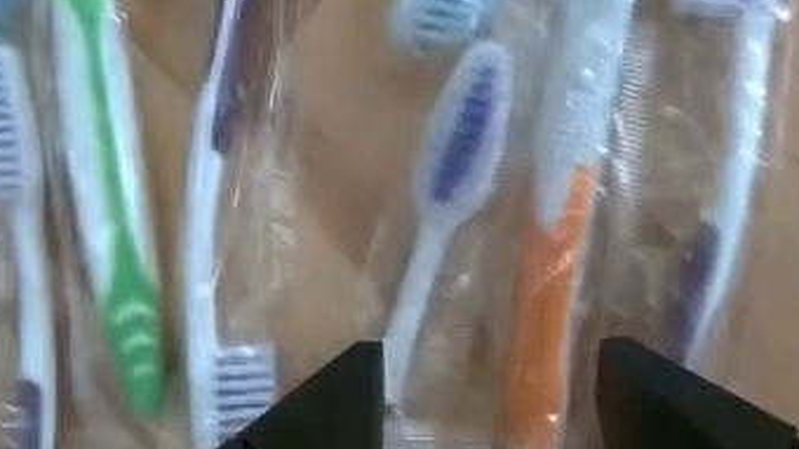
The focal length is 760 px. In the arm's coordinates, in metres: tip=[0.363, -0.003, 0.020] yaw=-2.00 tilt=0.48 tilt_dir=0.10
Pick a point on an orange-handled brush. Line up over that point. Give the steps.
Orange-handled brush: pixel (553, 320)
Going straight down, the gripper lands at: (525, 349)
Offset right in the picture ≈ 0.004 m
Offset up in the picture ≈ 0.005 m
Picture right, in the arm's axes = (cos(yaw), sin(yaw)) = (cos(-2.00), sin(-2.00)) = (-0.416, -0.909)
Picture up, in the arm's axes = (-sin(yaw), cos(yaw)) = (0.909, -0.416)
Move = offset right × picture right + offset up × picture up = 0.004 × (-0.416, -0.909) + 0.005 × (0.909, -0.416) = (0.003, -0.006) m
New position = tip + move = (0.363, -0.003) + (0.003, -0.006) = (0.366, -0.009) m
Length of the move = √(0.003² + (-0.006)²) = 0.007 m
Lined up already (within 0.02 m)? 0.007 < 0.02, so yes
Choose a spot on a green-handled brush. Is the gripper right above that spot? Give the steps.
Green-handled brush: pixel (99, 142)
Going straight down, the gripper lands at: (525, 349)
Offset right in the picture ≈ -0.077 m
Offset up in the picture ≈ 0.037 m
Picture right, in the arm's axes = (cos(yaw), sin(yaw)) = (cos(-2.00), sin(-2.00)) = (-0.416, -0.909)
Picture up, in the arm's axes = (-sin(yaw), cos(yaw)) = (0.909, -0.416)
Move = offset right × picture right + offset up × picture up = -0.077 × (-0.416, -0.909) + 0.037 × (0.909, -0.416) = (0.066, 0.055) m
New position = tip + move = (0.363, -0.003) + (0.066, 0.055) = (0.429, 0.052) m
Length of the move = √(0.066² + 0.055²) = 0.086 m
Lined up (within 0.02 m)? 0.086 ≥ 0.02, so no
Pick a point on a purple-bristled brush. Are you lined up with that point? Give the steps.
Purple-bristled brush: pixel (450, 165)
Going straight down, the gripper lands at: (525, 349)
Offset right in the picture ≈ -0.013 m
Offset up in the picture ≈ 0.031 m
Picture right, in the arm's axes = (cos(yaw), sin(yaw)) = (cos(-2.00), sin(-2.00)) = (-0.416, -0.909)
Picture up, in the arm's axes = (-sin(yaw), cos(yaw)) = (0.909, -0.416)
Move = offset right × picture right + offset up × picture up = -0.013 × (-0.416, -0.909) + 0.031 × (0.909, -0.416) = (0.034, -0.001) m
New position = tip + move = (0.363, -0.003) + (0.034, -0.001) = (0.397, -0.004) m
Length of the move = √(0.034² + (-0.001)²) = 0.034 m
Lined up (within 0.02 m)? 0.034 ≥ 0.02, so no
